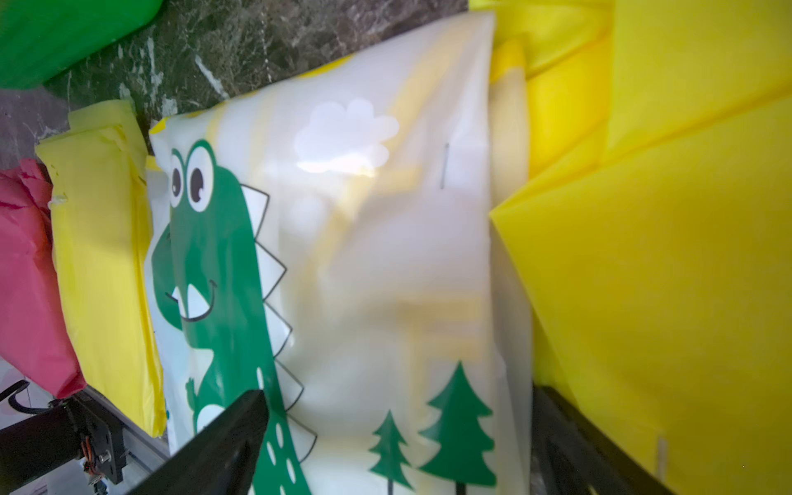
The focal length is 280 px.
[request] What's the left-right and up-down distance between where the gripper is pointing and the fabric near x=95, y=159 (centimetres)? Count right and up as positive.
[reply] [-23.5, +4.9]
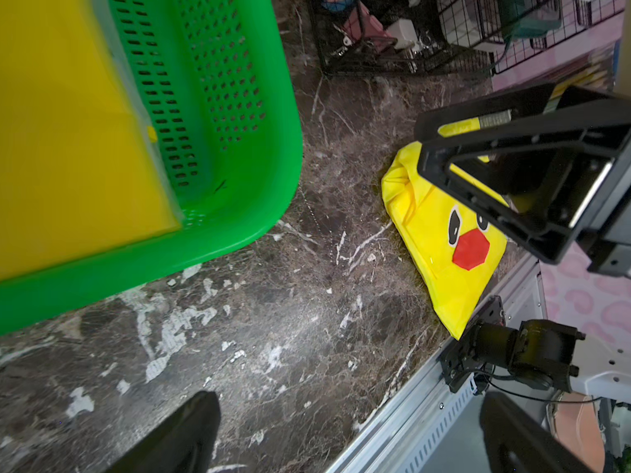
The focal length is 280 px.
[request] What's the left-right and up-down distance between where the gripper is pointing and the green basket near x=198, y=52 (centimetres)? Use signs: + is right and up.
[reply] [-11.5, +11.6]
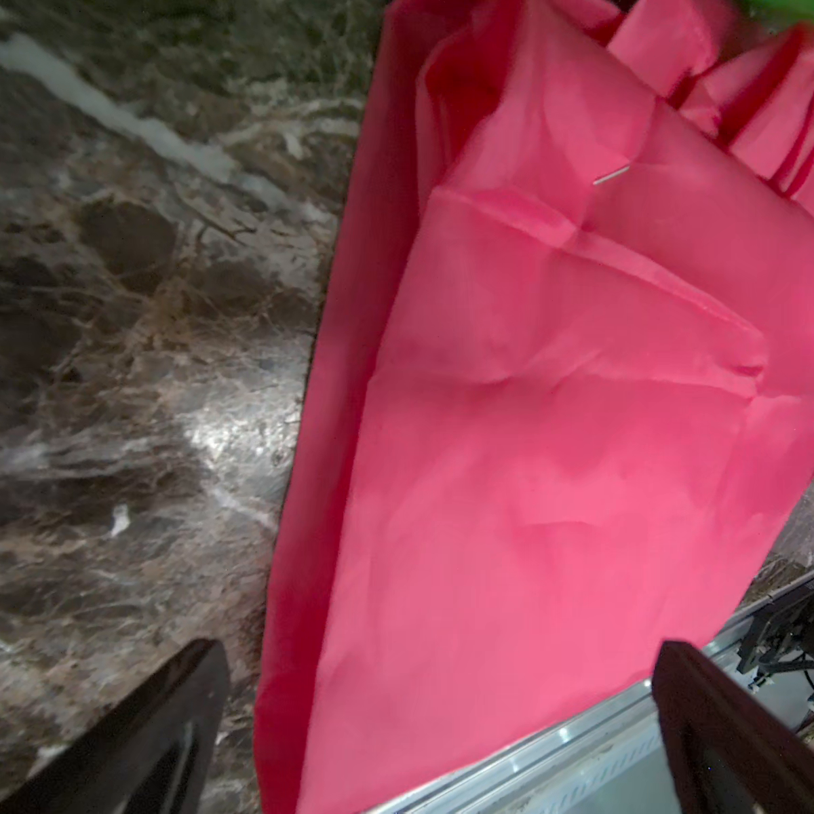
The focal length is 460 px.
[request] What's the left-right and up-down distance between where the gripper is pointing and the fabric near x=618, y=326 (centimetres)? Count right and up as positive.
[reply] [+5.1, +4.8]
